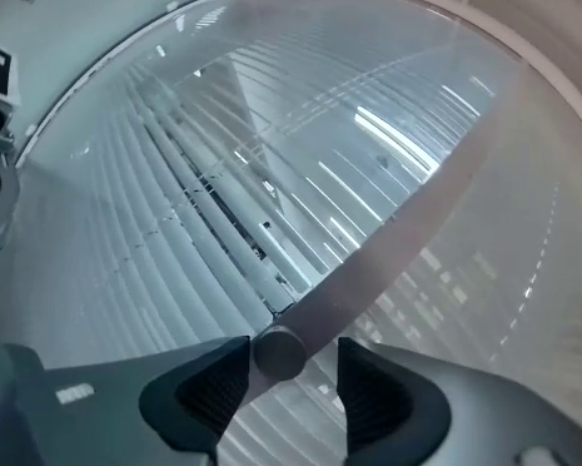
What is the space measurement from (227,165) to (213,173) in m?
0.016

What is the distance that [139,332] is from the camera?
143mm

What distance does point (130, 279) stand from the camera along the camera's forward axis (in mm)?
161

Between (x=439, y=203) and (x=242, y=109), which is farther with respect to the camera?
(x=242, y=109)

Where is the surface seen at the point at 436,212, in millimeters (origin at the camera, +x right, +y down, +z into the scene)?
(110, -17, 123)

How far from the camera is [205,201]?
7.05 inches

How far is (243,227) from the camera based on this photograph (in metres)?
0.165

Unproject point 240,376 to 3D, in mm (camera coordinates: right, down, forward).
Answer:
(-27, 75, 82)

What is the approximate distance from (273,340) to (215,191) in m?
0.147

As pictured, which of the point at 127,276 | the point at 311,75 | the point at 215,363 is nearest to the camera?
the point at 215,363

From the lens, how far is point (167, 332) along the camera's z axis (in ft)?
0.462

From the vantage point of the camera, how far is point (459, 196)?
0.123 meters

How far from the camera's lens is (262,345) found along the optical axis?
100 mm

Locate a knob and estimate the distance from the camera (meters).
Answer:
(278, 353), 0.097 meters

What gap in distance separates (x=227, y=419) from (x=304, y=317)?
0.237 feet

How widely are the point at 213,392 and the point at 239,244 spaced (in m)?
0.115

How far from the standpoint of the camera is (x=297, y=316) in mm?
111

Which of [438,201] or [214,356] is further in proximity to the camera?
[438,201]
